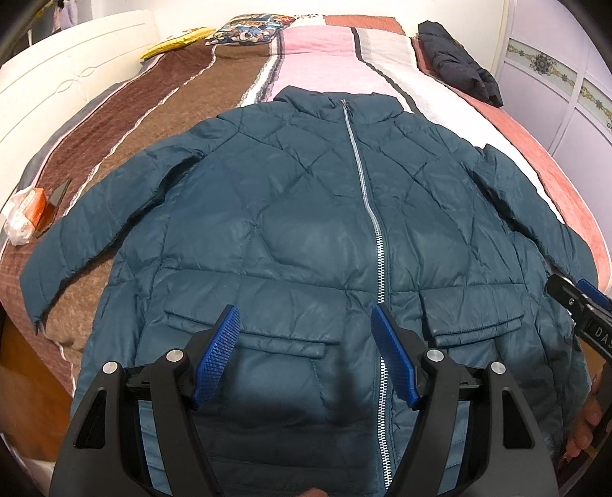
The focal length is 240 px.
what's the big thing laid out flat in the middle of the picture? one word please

jacket

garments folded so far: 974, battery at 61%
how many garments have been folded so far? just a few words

974 garments

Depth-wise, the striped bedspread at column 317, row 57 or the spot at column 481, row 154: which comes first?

The spot at column 481, row 154.

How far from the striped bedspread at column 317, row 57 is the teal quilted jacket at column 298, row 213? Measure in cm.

~96.1 cm.

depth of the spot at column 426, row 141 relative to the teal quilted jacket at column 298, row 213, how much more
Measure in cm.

~10.7 cm.

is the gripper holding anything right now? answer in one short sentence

no, there's nothing between its open fingers.

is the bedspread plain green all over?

no, it's striped, with brown, pink and white

